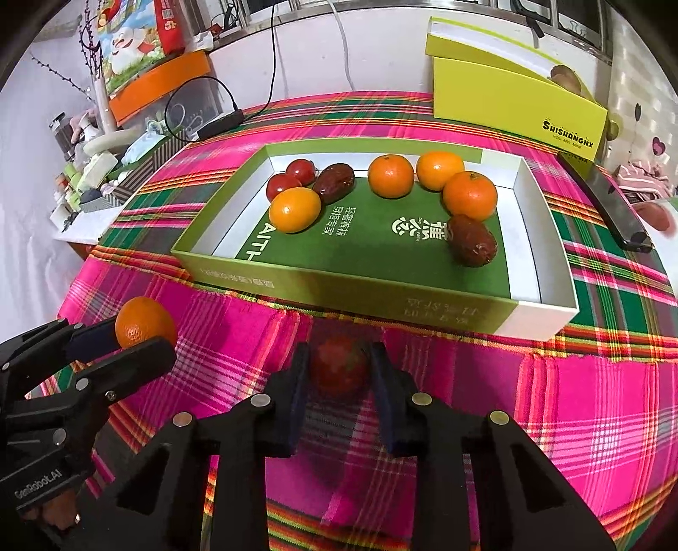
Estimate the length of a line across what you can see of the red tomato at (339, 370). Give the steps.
Real size ~ 2.8 cm
Edge pixels: (339, 335), (339, 397)
Size in the image = 397 - 335 = 62 px
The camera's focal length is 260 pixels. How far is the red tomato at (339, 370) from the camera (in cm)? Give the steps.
Depth = focal length * real size / size in the image = 260 * 2.8 / 62 = 11.7 cm
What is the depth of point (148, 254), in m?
0.22
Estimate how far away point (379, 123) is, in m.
0.30
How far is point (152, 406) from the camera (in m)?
0.13
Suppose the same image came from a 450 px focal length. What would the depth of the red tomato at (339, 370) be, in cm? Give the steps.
Depth = focal length * real size / size in the image = 450 * 2.8 / 62 = 20.3 cm
